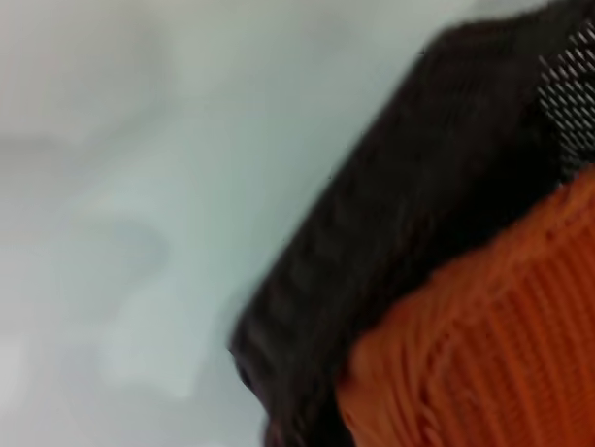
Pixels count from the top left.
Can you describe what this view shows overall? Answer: This is a blurry close-up of soft-looking items against a pale, whitish background. A ribbed orange material fills the lower right, next to a black, fabric-like band that runs diagonally. A patch of dark mesh with light flecks shows at the upper right.
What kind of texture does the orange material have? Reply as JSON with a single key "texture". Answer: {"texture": "ribbed"}
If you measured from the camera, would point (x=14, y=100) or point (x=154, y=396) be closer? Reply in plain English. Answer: Point (x=14, y=100) is in front.
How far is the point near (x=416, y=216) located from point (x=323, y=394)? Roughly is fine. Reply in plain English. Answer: It's about 8 cm.
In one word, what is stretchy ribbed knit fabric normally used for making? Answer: Clothing
